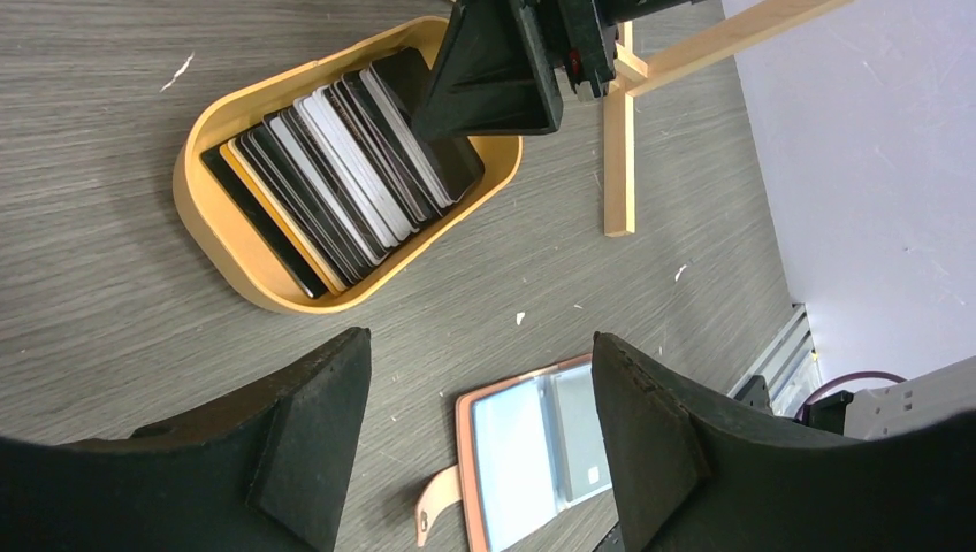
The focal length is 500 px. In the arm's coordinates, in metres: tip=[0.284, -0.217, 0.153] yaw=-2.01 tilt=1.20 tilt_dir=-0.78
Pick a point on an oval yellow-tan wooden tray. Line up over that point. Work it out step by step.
Oval yellow-tan wooden tray: at (259, 288)
Spot straight below the gripper: (307, 356)
Error right in the image ≈ -0.038 m
Error up in the image ≈ 0.024 m
Image right, in the arm's axes = (cos(yaw), sin(yaw)) = (cos(-2.01), sin(-2.01)) = (-0.425, -0.905)
Image up, in the arm's axes = (-sin(yaw), cos(yaw)) = (0.905, -0.425)
Move = error right × image right + error up × image up = -0.038 × (-0.425, -0.905) + 0.024 × (0.905, -0.425) = (0.038, 0.024) m
Target = tip + move = (0.284, -0.217) + (0.038, 0.024) = (0.322, -0.193) m
Distance to move = √(0.038² + 0.024²) = 0.045 m
Already lined up (within 0.02 m)? 0.045 ≥ 0.02, so no
